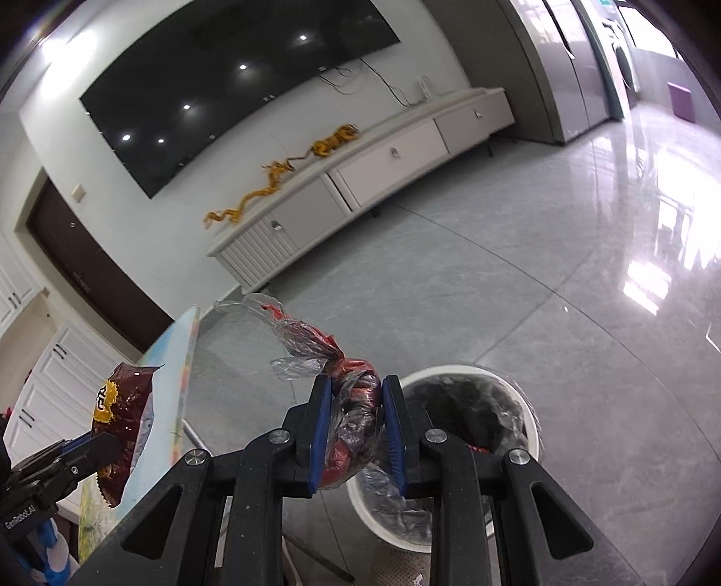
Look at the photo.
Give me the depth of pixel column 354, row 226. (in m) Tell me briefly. Roughly 1.468 meters from the viewpoint.
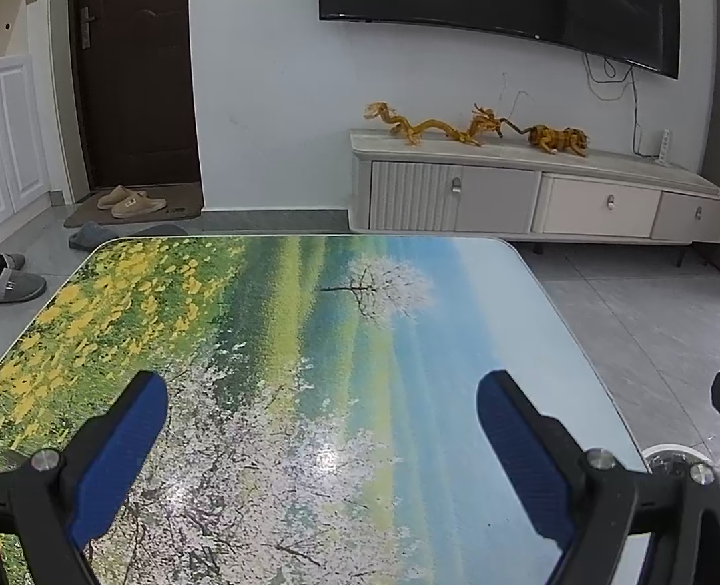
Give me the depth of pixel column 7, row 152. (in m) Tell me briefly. Roughly 1.398 meters from the viewpoint.
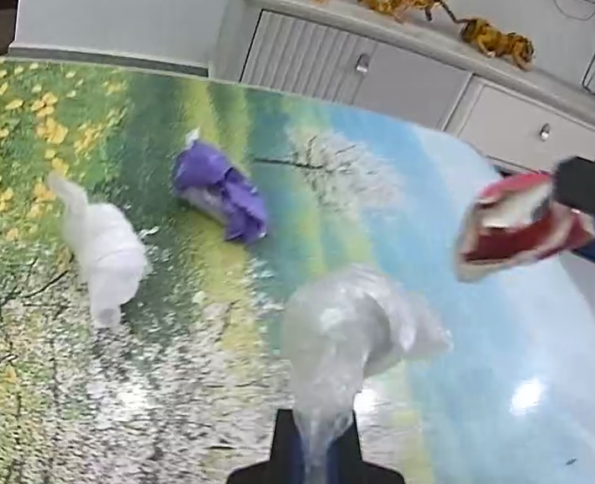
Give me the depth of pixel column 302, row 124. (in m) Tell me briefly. Roughly 0.437 meters from the viewpoint.
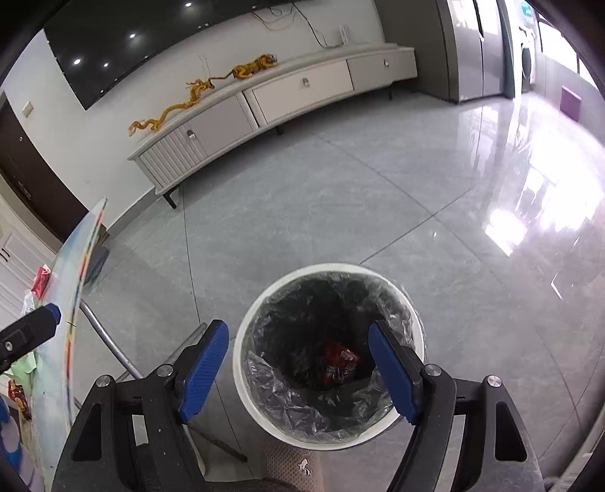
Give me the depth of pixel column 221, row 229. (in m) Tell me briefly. Roughly 0.895 meters from the viewpoint.
